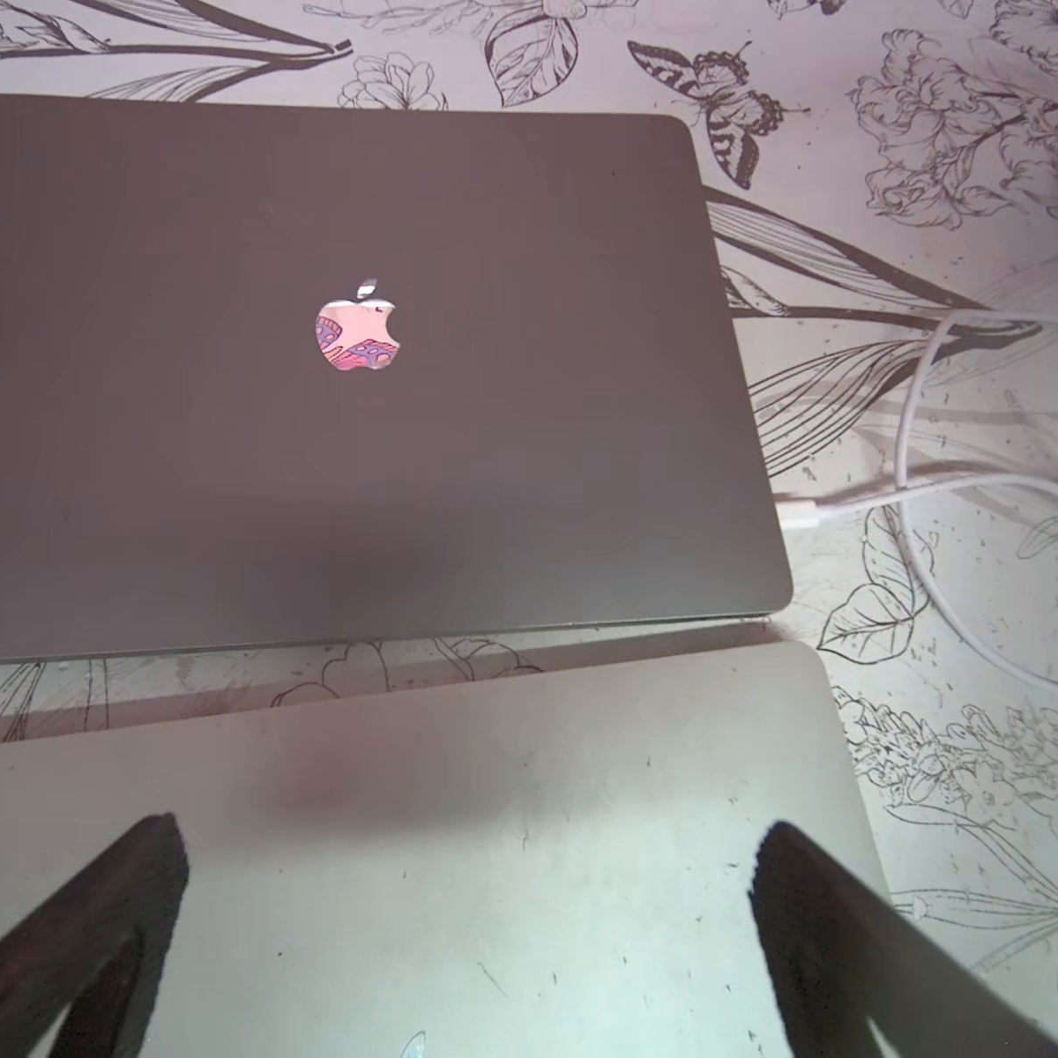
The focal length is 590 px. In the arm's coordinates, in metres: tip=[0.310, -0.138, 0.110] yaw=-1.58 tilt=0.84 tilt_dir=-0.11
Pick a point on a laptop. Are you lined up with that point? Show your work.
Laptop: at (324, 380)
Spot straight below the gripper: (439, 810)
Offset right in the picture: about -0.044 m
Offset up in the picture: about 0.135 m
Picture right, in the arm's axes = (cos(yaw), sin(yaw)) = (cos(-1.58), sin(-1.58)) = (-0.009, -1.000)
Picture up, in the arm's axes = (-sin(yaw), cos(yaw)) = (1.000, -0.009)
Move = offset right * picture right + offset up * picture up = -0.044 * (-0.009, -1.000) + 0.135 * (1.000, -0.009) = (0.135, 0.043) m
Goal = tip + move = (0.310, -0.138) + (0.135, 0.043) = (0.445, -0.095) m
Length of the move = sqrt(0.135^2 + 0.043^2) = 0.142 m
Lined up (within 0.02 m)? 0.142 >= 0.02, so no
